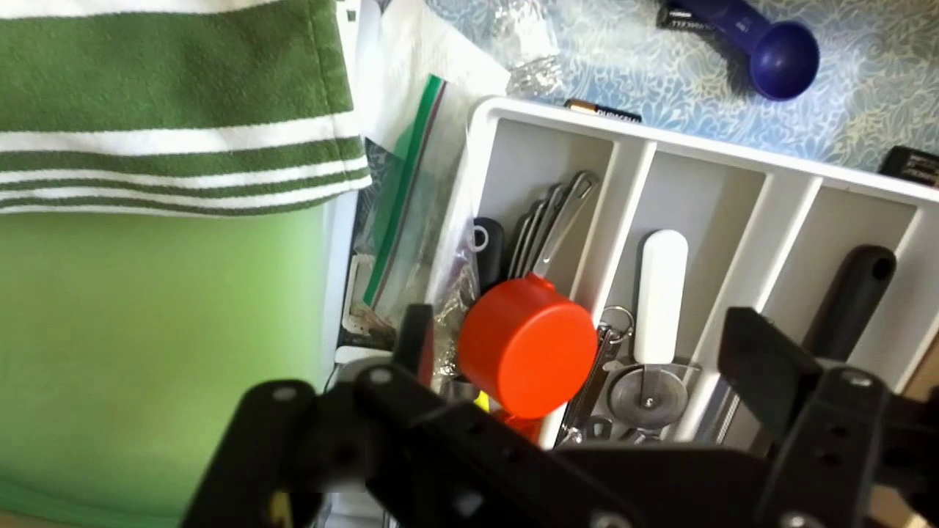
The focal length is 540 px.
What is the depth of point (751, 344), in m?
0.14
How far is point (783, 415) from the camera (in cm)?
12.9
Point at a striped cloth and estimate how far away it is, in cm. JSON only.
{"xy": [177, 114], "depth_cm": 26.6}
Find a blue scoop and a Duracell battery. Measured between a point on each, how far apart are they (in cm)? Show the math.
Blue scoop: at (780, 46), depth ≈ 32.9 cm
Duracell battery: at (578, 105), depth ≈ 35.0 cm
Gap across the image ≈ 12.3 cm
Depth gap = 35.0 − 32.9 = 2.1 cm
Total distance = √(gap across the image² + depth gap²) = √(12.3² + 2.1²) = 12.5 cm
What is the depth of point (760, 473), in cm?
8.9
